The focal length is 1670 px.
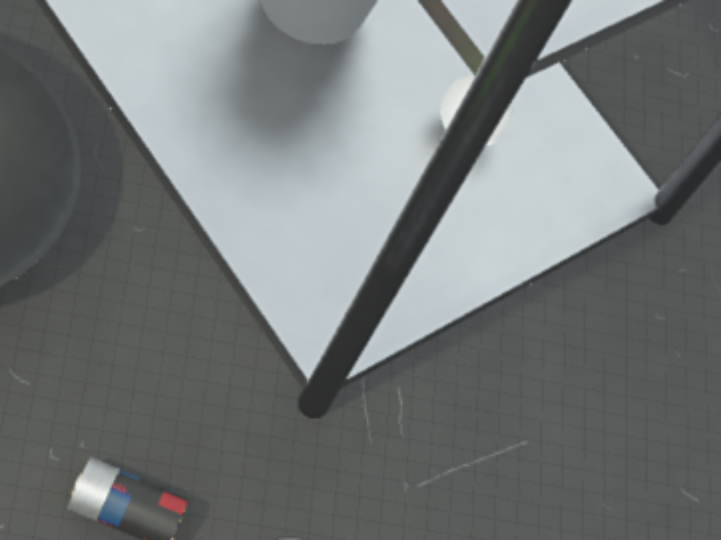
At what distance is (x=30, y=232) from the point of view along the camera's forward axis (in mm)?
825

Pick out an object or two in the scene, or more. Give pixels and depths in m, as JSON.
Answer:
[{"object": "battery", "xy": [128, 503], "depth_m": 0.765}]

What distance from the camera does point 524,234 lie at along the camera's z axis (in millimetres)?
909

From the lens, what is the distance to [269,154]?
0.891 m

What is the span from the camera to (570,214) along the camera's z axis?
3.029 ft

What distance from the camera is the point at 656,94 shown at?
995 millimetres

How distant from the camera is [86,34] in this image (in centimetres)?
89.7

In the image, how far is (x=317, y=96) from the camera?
0.917 metres
